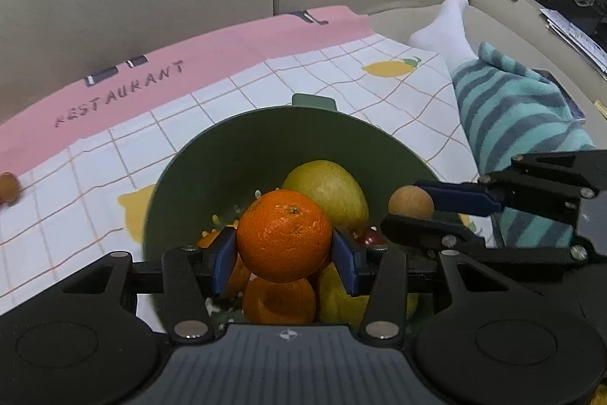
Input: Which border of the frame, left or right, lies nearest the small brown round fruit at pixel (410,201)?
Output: Right
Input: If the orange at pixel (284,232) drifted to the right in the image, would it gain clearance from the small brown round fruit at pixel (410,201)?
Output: No
